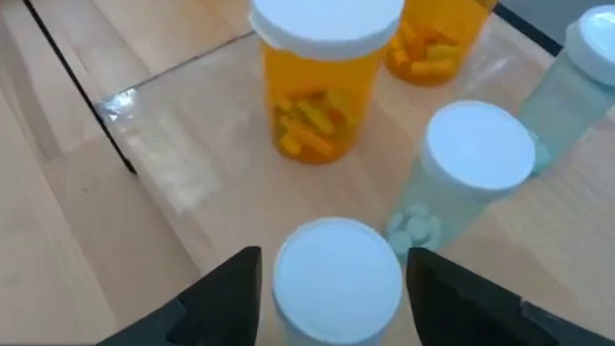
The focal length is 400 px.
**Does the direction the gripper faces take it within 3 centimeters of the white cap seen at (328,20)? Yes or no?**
no

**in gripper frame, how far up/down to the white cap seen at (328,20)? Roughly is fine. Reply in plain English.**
For the arm to point straight at the white cap seen at (328,20), its up/down shift in the tool frame is 6 centimeters up.

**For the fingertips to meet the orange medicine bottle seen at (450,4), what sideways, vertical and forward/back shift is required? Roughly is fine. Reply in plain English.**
I'd say 5 centimeters to the right, 7 centimeters up and 7 centimeters forward.

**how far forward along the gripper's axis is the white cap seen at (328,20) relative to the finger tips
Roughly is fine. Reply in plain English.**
Something like 2 centimeters.

